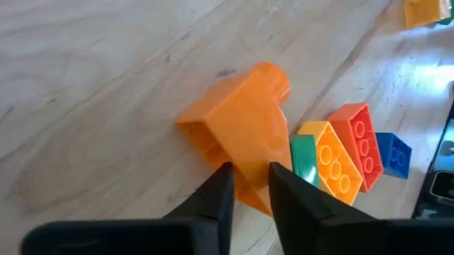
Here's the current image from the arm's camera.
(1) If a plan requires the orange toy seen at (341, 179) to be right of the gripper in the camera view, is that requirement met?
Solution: yes
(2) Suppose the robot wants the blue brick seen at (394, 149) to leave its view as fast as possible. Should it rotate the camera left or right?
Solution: left
